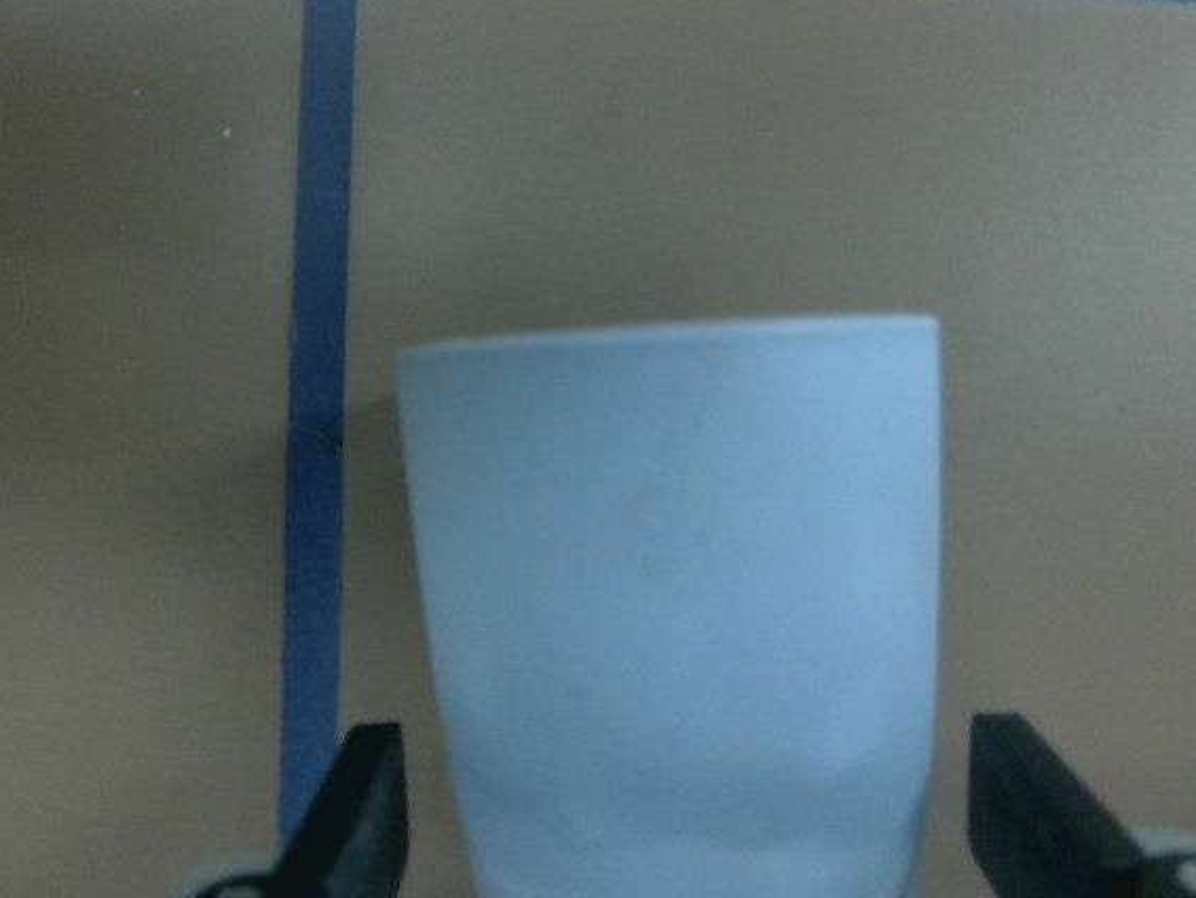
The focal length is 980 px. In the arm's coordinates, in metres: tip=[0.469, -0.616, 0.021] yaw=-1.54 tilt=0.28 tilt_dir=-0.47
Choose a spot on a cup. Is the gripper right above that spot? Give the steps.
Cup: pixel (677, 518)
Going straight down, the gripper lands at: (682, 747)
Offset right in the image ≈ -0.001 m
Offset up in the image ≈ 0.037 m
Image right, in the arm's axes = (cos(yaw), sin(yaw)) = (cos(-1.54), sin(-1.54)) = (0.031, -1.000)
Image up, in the arm's axes = (-sin(yaw), cos(yaw)) = (1.000, 0.031)
Move = offset right * image right + offset up * image up = -0.001 * (0.031, -1.000) + 0.037 * (1.000, 0.031) = (0.037, 0.002) m
New position = tip + move = (0.469, -0.616) + (0.037, 0.002) = (0.506, -0.614) m
Length of the move = sqrt(0.037^2 + 0.002^2) = 0.037 m
Lined up (within 0.02 m)? 0.037 >= 0.02, so no
